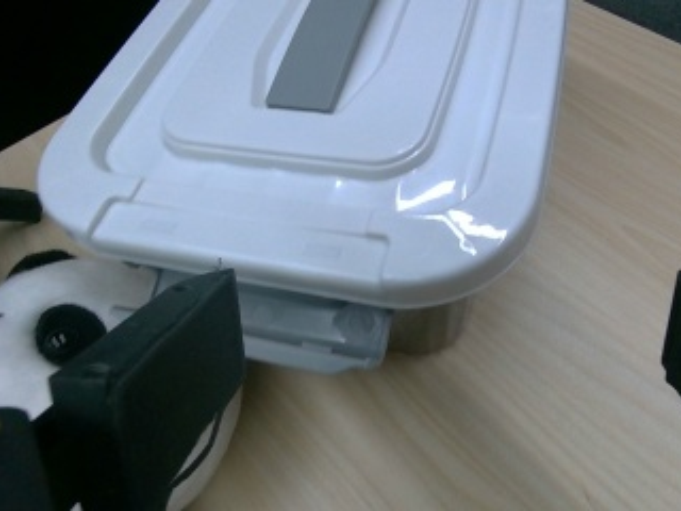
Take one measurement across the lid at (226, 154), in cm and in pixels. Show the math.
Physical span ≈ 16.8 cm
Opposite edges: (45, 154), (547, 154)
Span in the image = 547 − 45 = 502 px
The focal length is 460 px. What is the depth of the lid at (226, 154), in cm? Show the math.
Depth = focal length × physical span ÷ span in the image = 460 × 16.8 ÷ 502 = 15.4 cm
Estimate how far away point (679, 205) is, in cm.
28.0
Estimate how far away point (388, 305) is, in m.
0.128
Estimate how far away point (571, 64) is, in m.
0.350
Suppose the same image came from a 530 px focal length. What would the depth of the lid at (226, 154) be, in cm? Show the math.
Depth = focal length × physical span ÷ span in the image = 530 × 16.8 ÷ 502 = 17.7 cm
